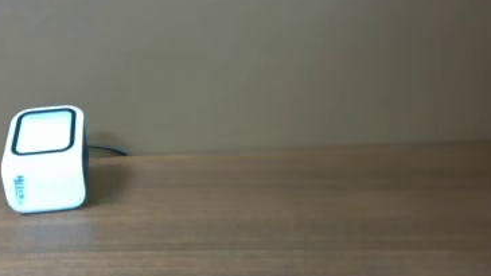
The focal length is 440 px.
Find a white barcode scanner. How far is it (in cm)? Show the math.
Position in the image: (45, 158)
Edges: (2, 162), (86, 156)
Size in pixels = sqrt((86 - 2)^2 + (162 - 156)^2) = 84 px
Real size ≈ 9.3 cm
Depth = focal length * real size / size in pixels = 440 * 9.3 / 84 = 48.7 cm
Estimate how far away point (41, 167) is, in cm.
48.0
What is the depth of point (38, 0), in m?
0.534
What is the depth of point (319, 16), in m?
0.541
